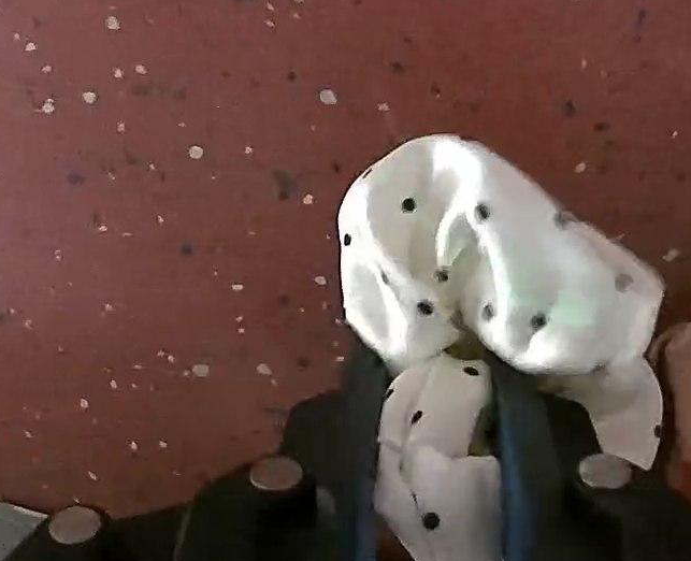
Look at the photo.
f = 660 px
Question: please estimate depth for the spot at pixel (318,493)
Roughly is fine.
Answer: 8 centimetres

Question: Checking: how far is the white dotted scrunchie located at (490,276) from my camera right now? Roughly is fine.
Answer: 11 centimetres

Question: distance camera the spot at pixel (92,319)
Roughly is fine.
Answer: 15 centimetres

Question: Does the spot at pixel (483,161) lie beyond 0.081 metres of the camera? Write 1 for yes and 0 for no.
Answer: 1

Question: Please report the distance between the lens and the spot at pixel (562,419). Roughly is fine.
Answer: 9 centimetres

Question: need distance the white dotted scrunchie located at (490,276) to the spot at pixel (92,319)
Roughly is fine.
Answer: 9 centimetres

